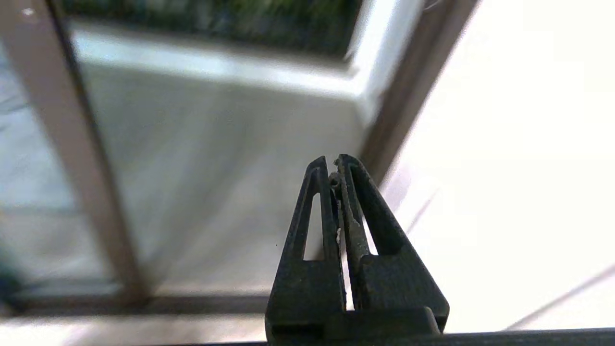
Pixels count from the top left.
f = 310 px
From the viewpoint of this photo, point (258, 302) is 111.9 centimetres away.
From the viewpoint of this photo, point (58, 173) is 63.5 centimetres away.
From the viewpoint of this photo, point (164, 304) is 107.5 centimetres away.
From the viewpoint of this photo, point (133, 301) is 108.3 centimetres away.
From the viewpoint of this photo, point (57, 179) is 64.9 centimetres away.
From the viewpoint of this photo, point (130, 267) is 92.6 centimetres away.
